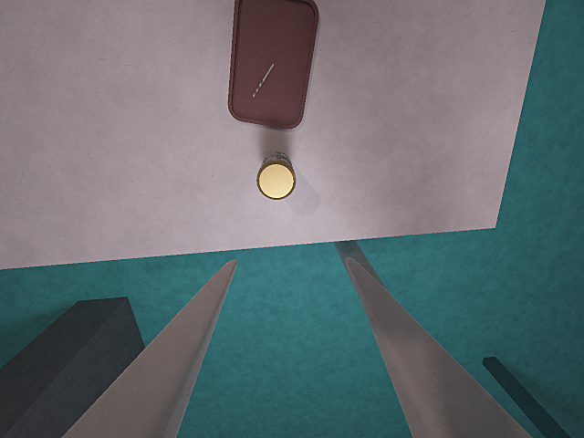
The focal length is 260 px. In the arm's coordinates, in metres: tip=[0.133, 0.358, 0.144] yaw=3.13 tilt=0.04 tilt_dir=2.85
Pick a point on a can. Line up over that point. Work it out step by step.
Can: pixel (276, 176)
Spot straight below the gripper: (284, 183)
Offset right in the picture ≈ -0.011 m
Offset up in the picture ≈ 0.010 m
Picture right, in the arm's axes = (cos(yaw), sin(yaw)) = (cos(3.13), sin(3.13)) = (-1.000, 0.012)
Picture up, in the arm's axes = (-sin(yaw), cos(yaw)) = (-0.012, -1.000)
Move = offset right × picture right + offset up × picture up = -0.011 × (-1.000, 0.012) + 0.010 × (-0.012, -1.000) = (0.011, -0.010) m
New position = tip + move = (0.133, 0.358) + (0.011, -0.010) = (0.144, 0.348) m
Length of the move = √(0.011² + (-0.010)²) = 0.015 m
Lined up before the move (within 0.02 m)? 0.015 < 0.02, so yes
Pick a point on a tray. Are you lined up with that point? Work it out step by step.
Tray: pixel (265, 46)
Spot straight below the gripper: (284, 183)
Offset right in the picture ≈ -0.023 m
Offset up in the picture ≈ 0.189 m
Picture right, in the arm's axes = (cos(yaw), sin(yaw)) = (cos(3.13), sin(3.13)) = (-1.000, 0.012)
Picture up, in the arm's axes = (-sin(yaw), cos(yaw)) = (-0.012, -1.000)
Move = offset right × picture right + offset up × picture up = -0.023 × (-1.000, 0.012) + 0.189 × (-0.012, -1.000) = (0.021, -0.189) m
New position = tip + move = (0.133, 0.358) + (0.021, -0.189) = (0.154, 0.169) m
Length of the move = √(0.021² + (-0.189)²) = 0.190 m
Lined up (within 0.02 m)? 0.190 ≥ 0.02, so no
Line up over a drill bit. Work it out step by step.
Drill bit: pixel (264, 79)
Spot straight below the gripper: (284, 183)
Offset right in the picture ≈ -0.027 m
Offset up in the picture ≈ 0.143 m
Picture right, in the arm's axes = (cos(yaw), sin(yaw)) = (cos(3.13), sin(3.13)) = (-1.000, 0.012)
Picture up, in the arm's axes = (-sin(yaw), cos(yaw)) = (-0.012, -1.000)
Move = offset right × picture right + offset up × picture up = -0.027 × (-1.000, 0.012) + 0.143 × (-0.012, -1.000) = (0.025, -0.143) m
New position = tip + move = (0.133, 0.358) + (0.025, -0.143) = (0.158, 0.215) m
Length of the move = √(0.025² + (-0.143)²) = 0.145 m
Lined up before the move (within 0.02 m)? 0.145 ≥ 0.02, so no
